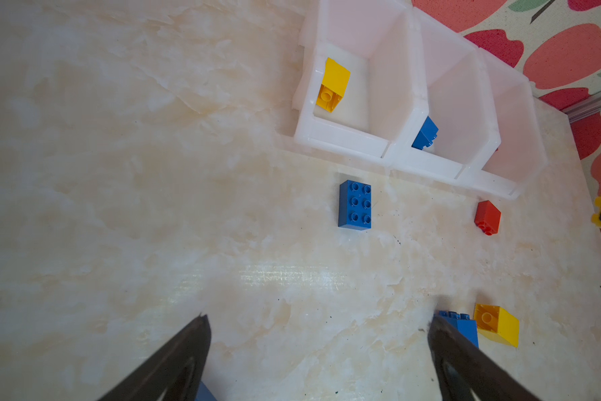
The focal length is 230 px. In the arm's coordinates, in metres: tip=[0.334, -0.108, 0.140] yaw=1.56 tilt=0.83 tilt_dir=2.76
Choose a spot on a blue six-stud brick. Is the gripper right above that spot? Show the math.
Blue six-stud brick: at (354, 205)
Going straight down, the gripper lands at: (263, 297)
Offset right in the image ≈ 0.089 m
Offset up in the image ≈ 0.086 m
Image right, in the arm's axes = (cos(yaw), sin(yaw)) = (cos(1.56), sin(1.56)) = (0.011, 1.000)
Image up, in the arm's axes = (-sin(yaw), cos(yaw)) = (-1.000, 0.011)
Move = offset right × image right + offset up × image up = 0.089 × (0.011, 1.000) + 0.086 × (-1.000, 0.011) = (-0.085, 0.090) m
New position = tip + move = (0.334, -0.108) + (-0.085, 0.090) = (0.249, -0.018) m
Length of the move = √((-0.085)² + 0.090²) = 0.124 m
Lined up (within 0.02 m)? 0.124 ≥ 0.02, so no
